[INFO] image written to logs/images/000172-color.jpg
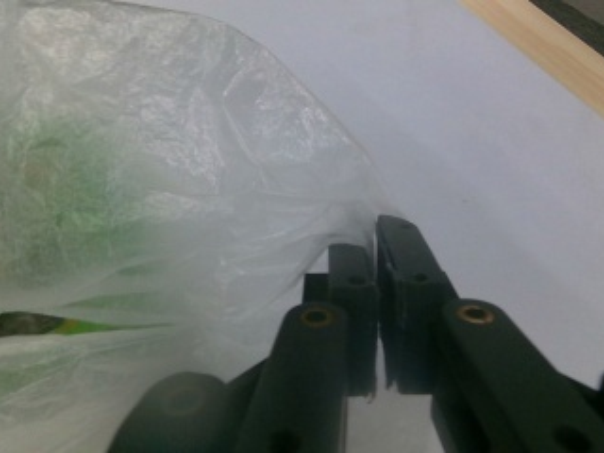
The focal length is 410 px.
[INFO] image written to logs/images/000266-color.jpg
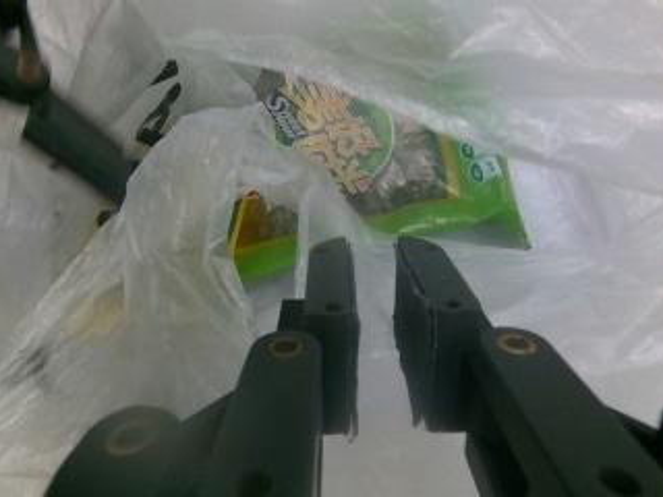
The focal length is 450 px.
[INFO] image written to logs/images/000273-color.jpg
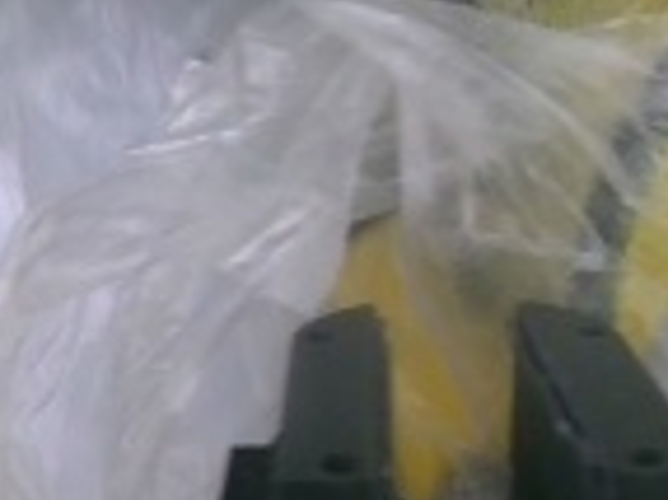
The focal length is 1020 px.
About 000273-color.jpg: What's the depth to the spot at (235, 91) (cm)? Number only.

16.1

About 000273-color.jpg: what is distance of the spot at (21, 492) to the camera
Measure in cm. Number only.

13.3

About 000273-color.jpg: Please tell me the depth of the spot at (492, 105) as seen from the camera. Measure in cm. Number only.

13.3

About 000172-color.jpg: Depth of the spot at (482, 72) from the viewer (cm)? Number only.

22.4

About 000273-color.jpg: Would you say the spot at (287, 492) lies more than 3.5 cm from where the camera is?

yes

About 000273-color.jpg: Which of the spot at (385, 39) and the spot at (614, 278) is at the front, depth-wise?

spot at (614, 278)

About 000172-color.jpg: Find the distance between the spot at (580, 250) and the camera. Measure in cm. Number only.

18.3

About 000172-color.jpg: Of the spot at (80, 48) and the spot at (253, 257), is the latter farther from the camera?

no

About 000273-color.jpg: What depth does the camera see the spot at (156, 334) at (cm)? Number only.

13.7

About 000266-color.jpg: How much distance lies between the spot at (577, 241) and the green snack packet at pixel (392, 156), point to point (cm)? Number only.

7.9

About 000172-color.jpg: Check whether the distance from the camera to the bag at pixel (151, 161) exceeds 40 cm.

no

